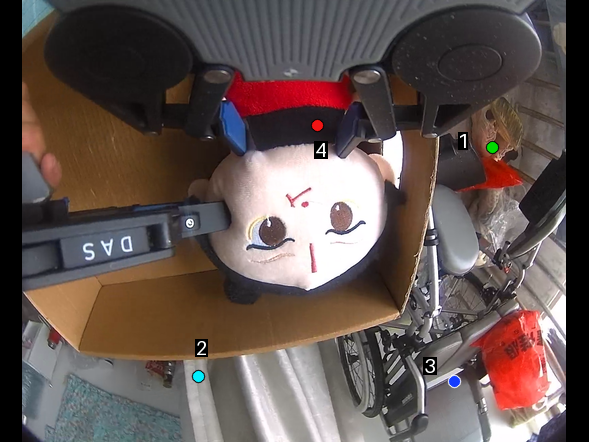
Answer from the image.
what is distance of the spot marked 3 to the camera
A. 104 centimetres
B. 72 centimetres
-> B
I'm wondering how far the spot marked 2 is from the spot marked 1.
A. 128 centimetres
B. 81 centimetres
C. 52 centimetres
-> A
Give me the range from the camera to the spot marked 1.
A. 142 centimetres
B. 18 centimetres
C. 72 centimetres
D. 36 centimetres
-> C
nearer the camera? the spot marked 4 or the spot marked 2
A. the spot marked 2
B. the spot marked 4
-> B
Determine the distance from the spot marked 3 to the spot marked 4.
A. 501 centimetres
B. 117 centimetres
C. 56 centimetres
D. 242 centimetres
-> B
